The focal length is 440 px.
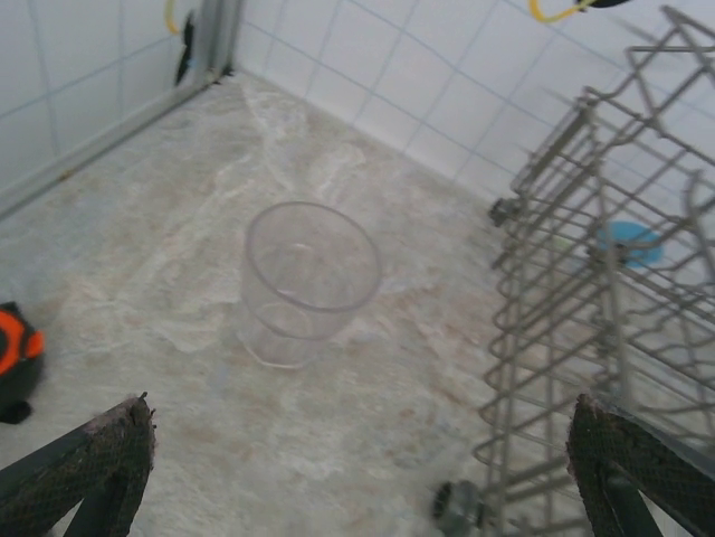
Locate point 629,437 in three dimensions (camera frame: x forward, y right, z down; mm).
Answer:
(75, 48, 29)

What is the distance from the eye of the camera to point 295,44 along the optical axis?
518mm

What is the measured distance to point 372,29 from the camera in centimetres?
48.3

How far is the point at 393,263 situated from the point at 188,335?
0.20 meters

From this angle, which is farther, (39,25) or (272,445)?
(39,25)

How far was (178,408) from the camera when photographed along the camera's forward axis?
0.26 m

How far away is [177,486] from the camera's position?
23.7cm

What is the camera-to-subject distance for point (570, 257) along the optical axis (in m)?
0.52

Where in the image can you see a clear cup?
(307, 280)

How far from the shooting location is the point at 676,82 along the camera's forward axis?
0.43m

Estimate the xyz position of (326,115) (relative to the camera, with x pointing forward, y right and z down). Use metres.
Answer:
(0.529, -0.036, -0.187)

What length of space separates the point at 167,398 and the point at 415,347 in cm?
18.9

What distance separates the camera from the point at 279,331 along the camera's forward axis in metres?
0.26

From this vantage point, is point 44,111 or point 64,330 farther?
point 44,111

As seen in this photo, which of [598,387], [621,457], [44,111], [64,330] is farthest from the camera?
[598,387]

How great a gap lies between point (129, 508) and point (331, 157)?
1.412 feet

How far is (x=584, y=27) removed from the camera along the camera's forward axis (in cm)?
42.4

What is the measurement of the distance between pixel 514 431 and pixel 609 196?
341mm
